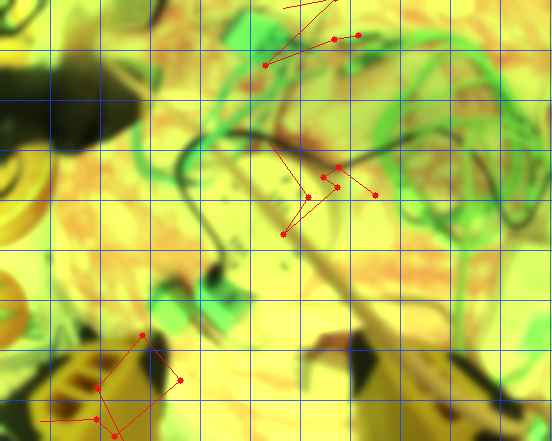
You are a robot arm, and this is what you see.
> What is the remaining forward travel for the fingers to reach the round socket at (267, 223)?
0.116 meters.
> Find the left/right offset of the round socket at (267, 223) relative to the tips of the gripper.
Right 0.004 meters.
